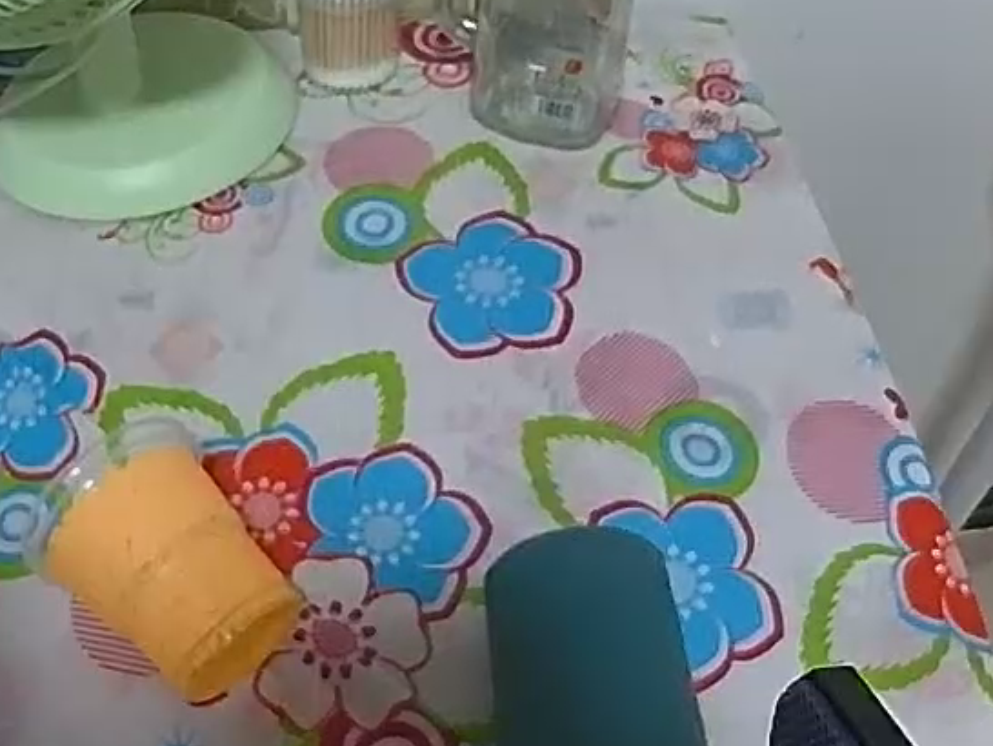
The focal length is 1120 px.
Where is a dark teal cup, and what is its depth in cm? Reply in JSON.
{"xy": [591, 705], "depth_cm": 32.4}
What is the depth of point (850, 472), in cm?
43.9
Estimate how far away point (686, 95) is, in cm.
61.2
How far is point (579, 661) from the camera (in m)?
0.337
